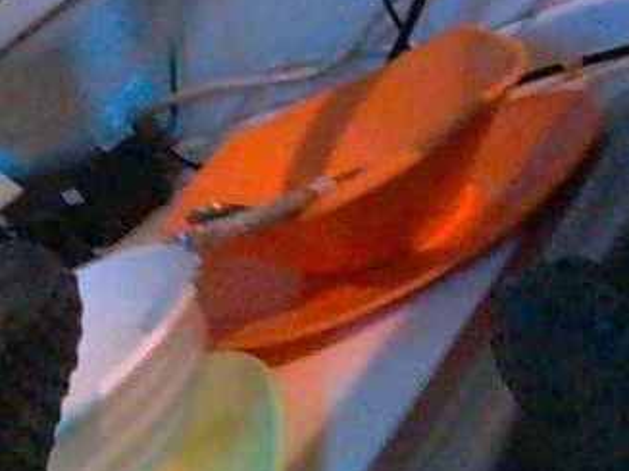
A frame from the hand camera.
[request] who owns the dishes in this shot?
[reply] Can't tell from the photo.
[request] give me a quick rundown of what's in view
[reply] A blurry close-up of bright orange dishes leaning beside a white one and a yellow-green one, with cables behind and dark gripper fingers at the edges.
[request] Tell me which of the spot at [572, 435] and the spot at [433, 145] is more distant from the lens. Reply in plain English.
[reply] The spot at [433, 145] is the farther one.
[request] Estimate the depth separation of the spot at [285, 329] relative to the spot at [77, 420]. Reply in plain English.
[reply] 12.0 cm more distance.
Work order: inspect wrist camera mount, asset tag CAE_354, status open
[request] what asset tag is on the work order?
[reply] The asset tag is CAE_354.
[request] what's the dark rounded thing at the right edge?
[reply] It looks like one of the gripper's fingers.
